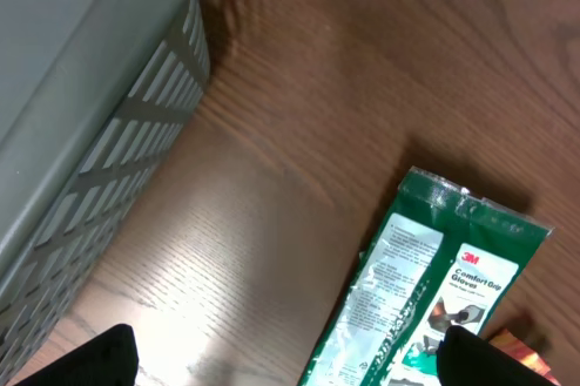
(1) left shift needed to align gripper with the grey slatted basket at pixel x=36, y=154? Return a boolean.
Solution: true
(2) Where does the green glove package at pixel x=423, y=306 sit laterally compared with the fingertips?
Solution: right by 12.8 centimeters
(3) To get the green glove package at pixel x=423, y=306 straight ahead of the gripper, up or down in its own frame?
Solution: down
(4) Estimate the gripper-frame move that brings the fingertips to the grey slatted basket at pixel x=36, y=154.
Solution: left by 9.0 centimeters, then up by 3.0 centimeters, then forward by 6.2 centimeters
